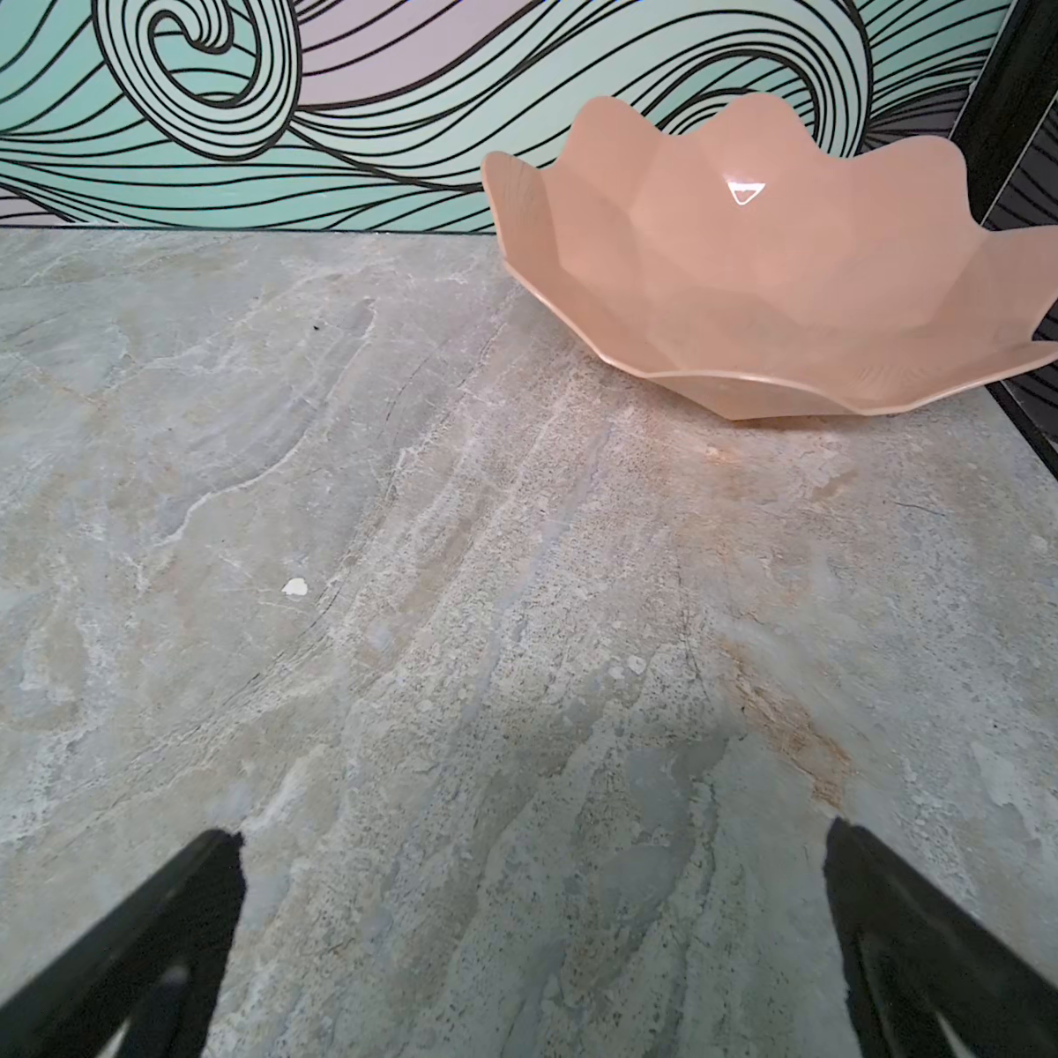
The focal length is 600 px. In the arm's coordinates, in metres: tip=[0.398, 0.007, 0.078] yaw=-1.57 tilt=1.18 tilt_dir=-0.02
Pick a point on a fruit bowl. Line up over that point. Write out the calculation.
Fruit bowl: pixel (788, 280)
Going straight down, the gripper lands at: (508, 942)
Gap right in the image ~ 0.156 m
Gap up in the image ~ 0.295 m
Image right, in the arm's axes = (cos(yaw), sin(yaw)) = (cos(-1.57), sin(-1.57)) = (0.001, -1.000)
Image up, in the arm's axes = (-sin(yaw), cos(yaw)) = (1.000, 0.001)
Move = gap right * image right + gap up * image up = 0.156 * (0.001, -1.000) + 0.295 * (1.000, 0.001) = (0.295, -0.156) m
Goal = tip + move = (0.398, 0.007) + (0.295, -0.156) = (0.693, -0.149) m
Distance to move = sqrt(0.295**2 + (-0.156)**2) = 0.334 m
Lined up before moving (within 0.02 m)? 0.334 >= 0.02, so no
